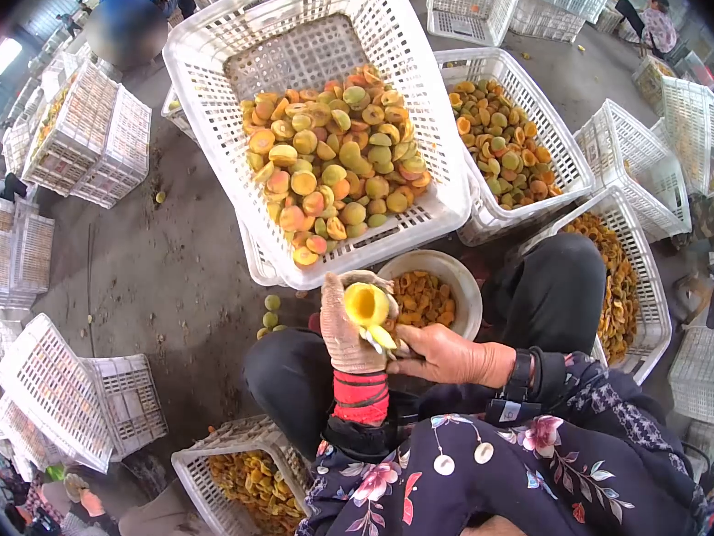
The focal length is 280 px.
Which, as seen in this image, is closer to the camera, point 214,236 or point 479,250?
point 479,250

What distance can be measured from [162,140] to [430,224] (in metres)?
1.275

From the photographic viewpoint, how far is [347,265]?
0.495 meters

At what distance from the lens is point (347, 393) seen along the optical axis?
0.305 meters

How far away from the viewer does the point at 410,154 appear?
0.524 metres

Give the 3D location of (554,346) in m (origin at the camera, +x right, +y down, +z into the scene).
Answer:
(0.297, 0.114, 0.336)

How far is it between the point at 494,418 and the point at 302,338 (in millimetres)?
266

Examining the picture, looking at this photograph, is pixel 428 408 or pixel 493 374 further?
pixel 428 408

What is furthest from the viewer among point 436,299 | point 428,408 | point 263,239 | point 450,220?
point 436,299

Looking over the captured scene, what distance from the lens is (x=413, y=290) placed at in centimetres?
75.8

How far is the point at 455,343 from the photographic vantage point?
1.030 feet

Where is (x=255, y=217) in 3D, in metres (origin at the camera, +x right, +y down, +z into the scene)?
(-0.166, -0.084, 0.437)

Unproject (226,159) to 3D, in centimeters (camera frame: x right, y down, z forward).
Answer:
(-20.5, -17.1, 38.6)

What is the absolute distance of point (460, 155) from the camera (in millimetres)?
415

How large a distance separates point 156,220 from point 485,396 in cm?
121.0

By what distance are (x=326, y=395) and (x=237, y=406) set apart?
0.672m

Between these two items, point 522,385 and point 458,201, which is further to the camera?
point 458,201

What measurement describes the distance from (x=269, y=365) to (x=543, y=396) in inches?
13.73

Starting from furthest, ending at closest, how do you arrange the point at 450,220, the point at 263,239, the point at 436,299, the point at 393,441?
1. the point at 436,299
2. the point at 450,220
3. the point at 263,239
4. the point at 393,441

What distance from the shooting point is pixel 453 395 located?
0.370 metres

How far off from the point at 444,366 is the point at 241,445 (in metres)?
0.489

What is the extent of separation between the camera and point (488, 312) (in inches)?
24.03

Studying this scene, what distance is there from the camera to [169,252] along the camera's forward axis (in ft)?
2.905
